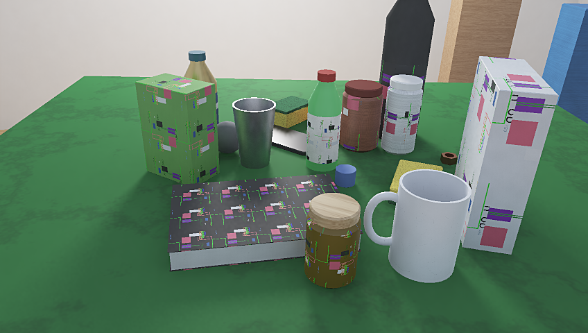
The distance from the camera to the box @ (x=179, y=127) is 68.8 cm.
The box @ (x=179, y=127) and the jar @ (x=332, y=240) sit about 32.5 cm from each other.
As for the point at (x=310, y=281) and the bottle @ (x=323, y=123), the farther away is the bottle @ (x=323, y=123).
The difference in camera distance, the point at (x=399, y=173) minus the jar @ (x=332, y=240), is 24.2 cm.
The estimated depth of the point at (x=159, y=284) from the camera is 52.4 cm.
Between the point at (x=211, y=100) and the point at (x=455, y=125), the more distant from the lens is the point at (x=455, y=125).
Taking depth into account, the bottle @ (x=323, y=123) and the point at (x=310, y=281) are 29.6 cm apart.
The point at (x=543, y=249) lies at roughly 60.3 cm from the camera.
